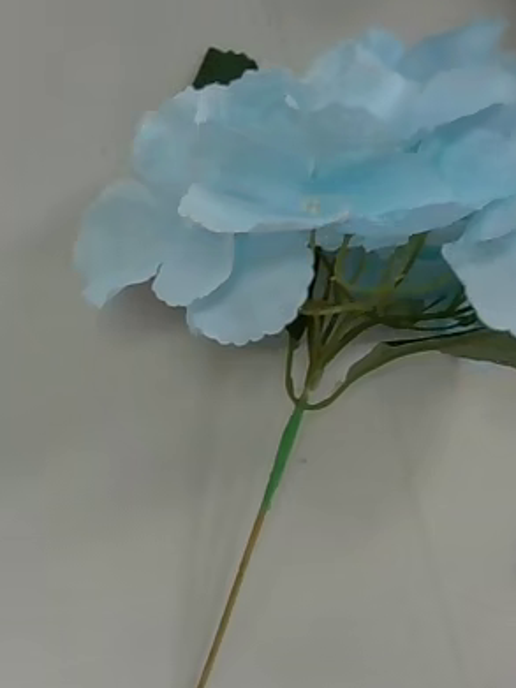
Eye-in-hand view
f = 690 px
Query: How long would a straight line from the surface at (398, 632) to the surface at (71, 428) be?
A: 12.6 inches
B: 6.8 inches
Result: B
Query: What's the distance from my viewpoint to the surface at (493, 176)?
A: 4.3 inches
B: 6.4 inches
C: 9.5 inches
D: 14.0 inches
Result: B
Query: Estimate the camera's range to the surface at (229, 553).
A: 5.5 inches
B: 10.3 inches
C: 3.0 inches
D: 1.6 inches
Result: B
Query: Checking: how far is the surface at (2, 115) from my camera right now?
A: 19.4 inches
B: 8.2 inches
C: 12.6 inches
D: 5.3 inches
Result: B
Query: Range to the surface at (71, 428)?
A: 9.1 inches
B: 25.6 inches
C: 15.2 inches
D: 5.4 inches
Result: A
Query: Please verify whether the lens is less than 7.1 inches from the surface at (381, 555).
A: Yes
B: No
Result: B
